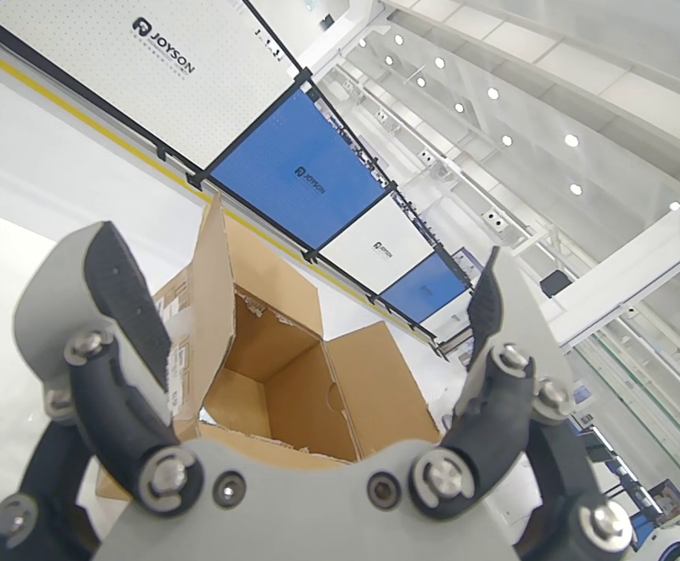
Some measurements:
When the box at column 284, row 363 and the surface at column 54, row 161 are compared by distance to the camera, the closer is the box at column 284, row 363.
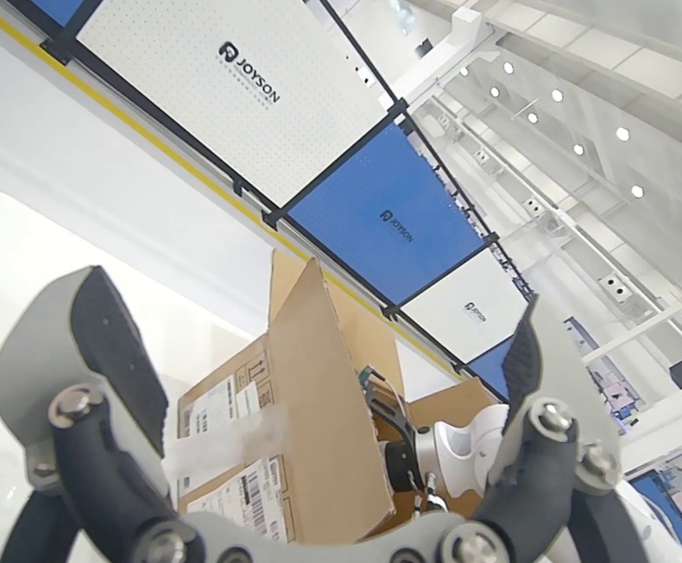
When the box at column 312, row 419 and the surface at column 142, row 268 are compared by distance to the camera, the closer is the box at column 312, row 419.
